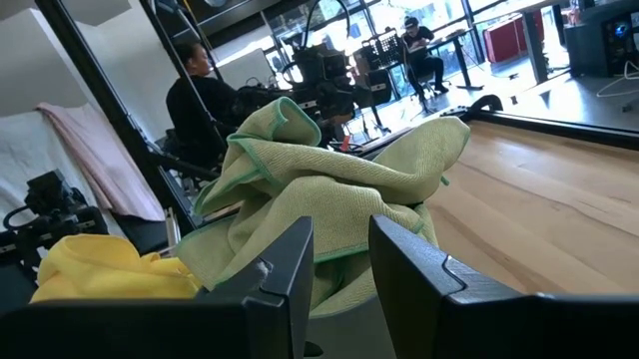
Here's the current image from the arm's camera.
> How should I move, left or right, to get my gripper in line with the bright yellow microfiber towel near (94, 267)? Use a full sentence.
To center on the bright yellow microfiber towel near (94, 267), the arm must translate left.
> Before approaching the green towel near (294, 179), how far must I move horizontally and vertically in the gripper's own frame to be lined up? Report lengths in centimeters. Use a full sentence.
To center the green towel near (294, 179) on the tool axis, the gripper moves 3.3 centimeters to the left and 4.6 centimeters down.
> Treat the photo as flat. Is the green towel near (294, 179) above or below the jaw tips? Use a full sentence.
In the photo, the green towel near (294, 179) is above the jaw tips.
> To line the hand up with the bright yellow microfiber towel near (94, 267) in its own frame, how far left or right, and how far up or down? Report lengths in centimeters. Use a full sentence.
The in-plane displacement from the gripper axis to the bright yellow microfiber towel near (94, 267) amounts to 22.7 centimeters to the left and 13.3 centimeters down.
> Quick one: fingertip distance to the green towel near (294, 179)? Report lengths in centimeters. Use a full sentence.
The distance separating the green towel near (294, 179) from the fingertips is 18.0 centimeters.
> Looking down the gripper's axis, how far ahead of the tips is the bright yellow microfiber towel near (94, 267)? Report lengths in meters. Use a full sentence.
The bright yellow microfiber towel near (94, 267) lies ahead of the gripper tips, along the gripper axis, by 0.164 meters.
